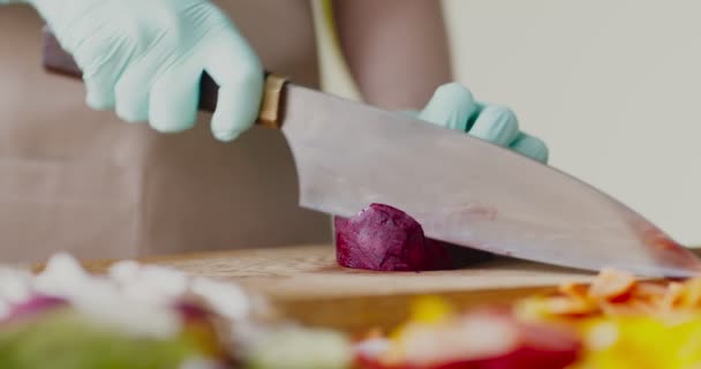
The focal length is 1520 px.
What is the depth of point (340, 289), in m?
0.628
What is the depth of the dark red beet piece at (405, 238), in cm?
68.9
